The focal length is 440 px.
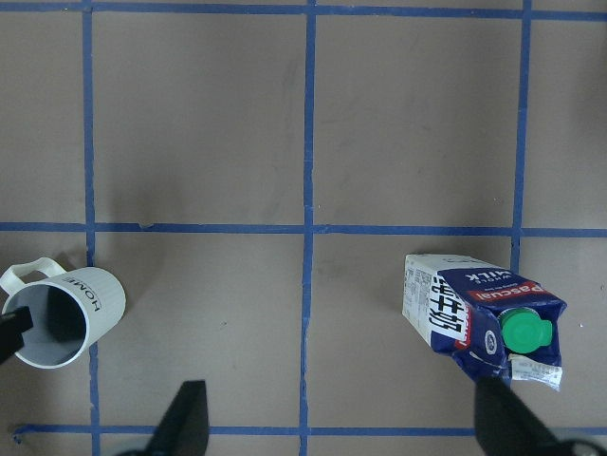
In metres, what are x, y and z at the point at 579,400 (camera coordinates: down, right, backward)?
(0.201, 0.324, -0.516)

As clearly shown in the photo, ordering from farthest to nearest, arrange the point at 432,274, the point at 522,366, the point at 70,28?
the point at 70,28 > the point at 432,274 > the point at 522,366

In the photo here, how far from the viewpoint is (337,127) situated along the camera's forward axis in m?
0.48

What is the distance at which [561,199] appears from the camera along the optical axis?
1.618ft

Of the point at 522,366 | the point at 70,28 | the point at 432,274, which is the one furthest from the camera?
the point at 70,28

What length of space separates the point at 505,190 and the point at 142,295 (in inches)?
16.67

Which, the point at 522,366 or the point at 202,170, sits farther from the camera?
the point at 202,170

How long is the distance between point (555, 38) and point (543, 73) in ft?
0.13

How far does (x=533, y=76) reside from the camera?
1.570 feet

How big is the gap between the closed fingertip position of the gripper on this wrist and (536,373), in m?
0.22

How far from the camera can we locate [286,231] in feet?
1.62

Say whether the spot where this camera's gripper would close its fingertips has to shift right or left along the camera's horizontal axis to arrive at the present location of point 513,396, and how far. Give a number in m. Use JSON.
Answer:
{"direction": "right", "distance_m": 0.049}

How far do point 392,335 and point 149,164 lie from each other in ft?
1.09

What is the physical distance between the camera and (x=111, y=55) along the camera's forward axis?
0.47 metres

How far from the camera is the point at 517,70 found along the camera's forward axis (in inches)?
18.81

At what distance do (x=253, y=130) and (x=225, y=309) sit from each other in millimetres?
202

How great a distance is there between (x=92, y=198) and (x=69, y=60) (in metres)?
0.15

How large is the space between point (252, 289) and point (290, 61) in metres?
0.25

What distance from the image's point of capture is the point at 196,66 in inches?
18.63

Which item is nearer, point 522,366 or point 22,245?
point 522,366

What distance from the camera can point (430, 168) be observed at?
0.49 meters

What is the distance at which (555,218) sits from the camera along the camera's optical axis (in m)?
0.49

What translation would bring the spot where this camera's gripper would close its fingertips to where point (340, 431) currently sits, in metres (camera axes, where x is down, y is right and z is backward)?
(0.179, 0.030, -0.355)

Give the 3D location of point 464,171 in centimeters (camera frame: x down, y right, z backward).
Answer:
(-6.4, 17.7, -48.9)

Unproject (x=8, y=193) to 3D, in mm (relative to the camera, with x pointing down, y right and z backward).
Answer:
(-40, -328, -485)

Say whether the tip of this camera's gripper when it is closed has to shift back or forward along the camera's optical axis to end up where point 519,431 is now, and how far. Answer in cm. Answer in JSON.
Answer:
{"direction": "back", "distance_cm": 4.6}

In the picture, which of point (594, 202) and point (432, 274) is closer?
point (432, 274)
